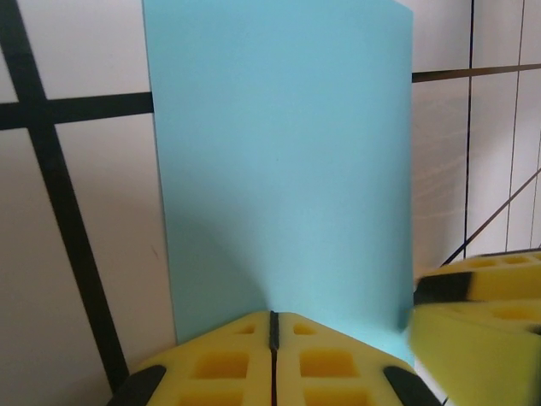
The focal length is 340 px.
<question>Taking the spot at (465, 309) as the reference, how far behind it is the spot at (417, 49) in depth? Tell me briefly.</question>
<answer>3.6 centimeters farther.</answer>
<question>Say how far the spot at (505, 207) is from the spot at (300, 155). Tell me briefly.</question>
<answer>Roughly 24.6 centimeters.</answer>
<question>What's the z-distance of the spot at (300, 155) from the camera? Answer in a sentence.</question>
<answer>I'd say 9.8 centimeters.</answer>
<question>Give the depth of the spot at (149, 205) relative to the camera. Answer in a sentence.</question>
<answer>It's about 6.9 centimeters away.</answer>
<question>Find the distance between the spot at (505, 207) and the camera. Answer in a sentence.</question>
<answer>The camera is 26.7 centimeters from the spot at (505, 207).</answer>
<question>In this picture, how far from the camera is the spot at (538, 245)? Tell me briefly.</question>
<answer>Around 38.7 centimeters.</answer>
